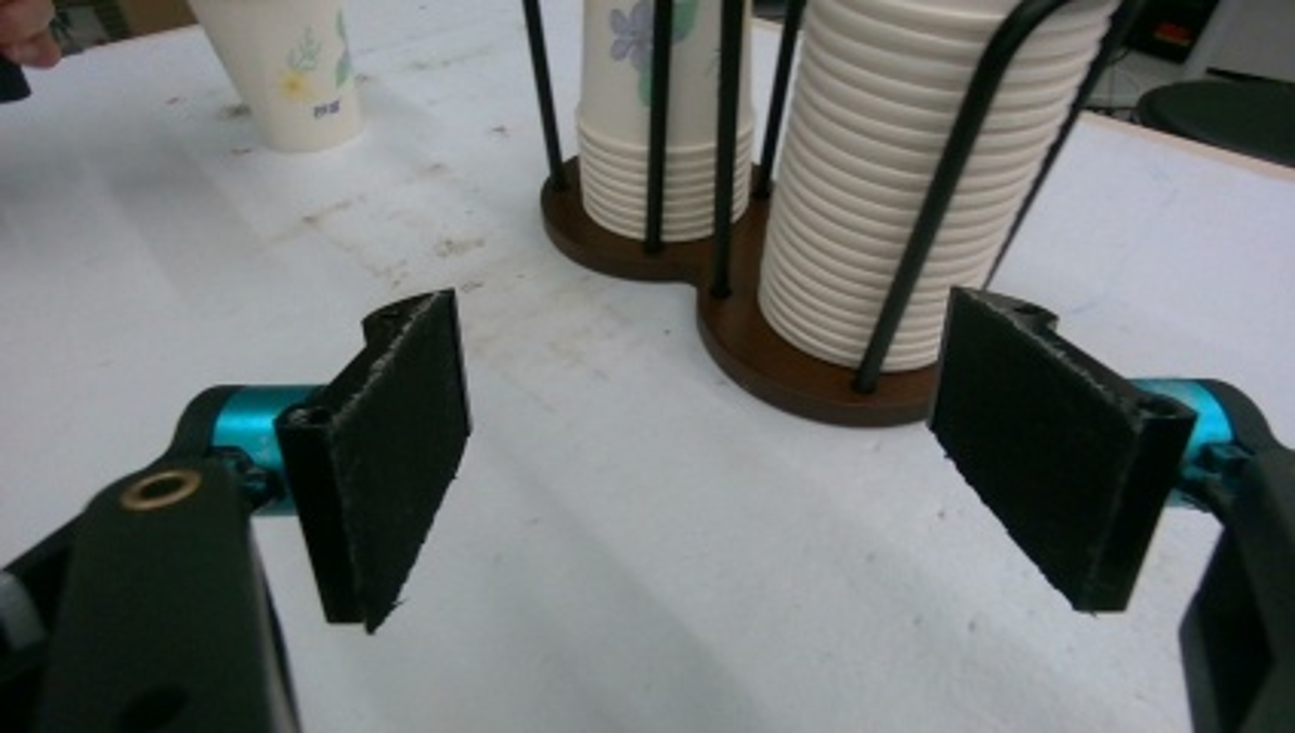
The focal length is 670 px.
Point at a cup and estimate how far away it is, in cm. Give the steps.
Pixel: (276, 38)
Edges: (233, 79), (350, 57)
Apparent size = √((350 - 233)² + (79 - 57)²) = 119 px
Actual size ≈ 5.7 cm
Depth = focal length · actual size / apparent size = 670 · 5.7 / 119 = 32.1 cm
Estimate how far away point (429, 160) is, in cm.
34.4
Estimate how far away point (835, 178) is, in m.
0.180
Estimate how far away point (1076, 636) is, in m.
0.163
